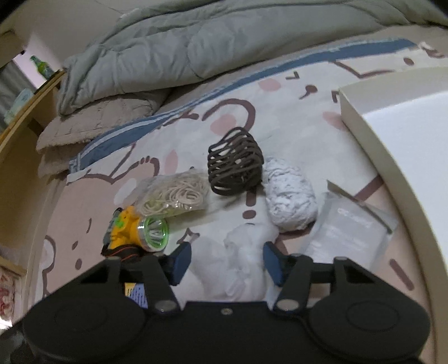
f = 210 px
Query: If the white cardboard box at (x=395, y=114) were slid sideways to the nearer side edge of the photo, which edge would it reach, left or right?
Result: Right.
Query: Would rotating the camera to the right push the white cardboard box at (x=395, y=114) further from the centre of view?
Result: No.
